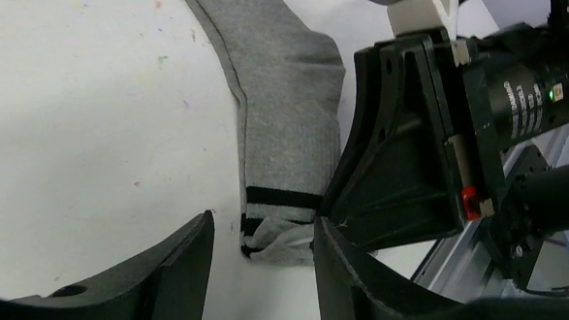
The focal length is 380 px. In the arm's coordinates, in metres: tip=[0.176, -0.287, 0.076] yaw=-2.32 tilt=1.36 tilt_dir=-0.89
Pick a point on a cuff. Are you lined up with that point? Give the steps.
Cuff: at (279, 230)
Spot straight below the gripper: (197, 256)
Gap right in the image ~ 0.045 m
Gap up in the image ~ 0.020 m
Image right, in the arm's axes = (cos(yaw), sin(yaw)) = (cos(-2.32), sin(-2.32)) = (-0.681, -0.732)
Image up, in the arm's axes = (-sin(yaw), cos(yaw)) = (0.732, -0.681)
Move = gap right * image right + gap up * image up = 0.045 * (-0.681, -0.732) + 0.020 * (0.732, -0.681) = (-0.016, -0.047) m
Goal = tip + move = (0.176, -0.287) + (-0.016, -0.047) = (0.160, -0.334) m
Length of the move = sqrt((-0.016)**2 + (-0.047)**2) = 0.050 m
Lined up (within 0.02 m)? 0.050 >= 0.02, so no
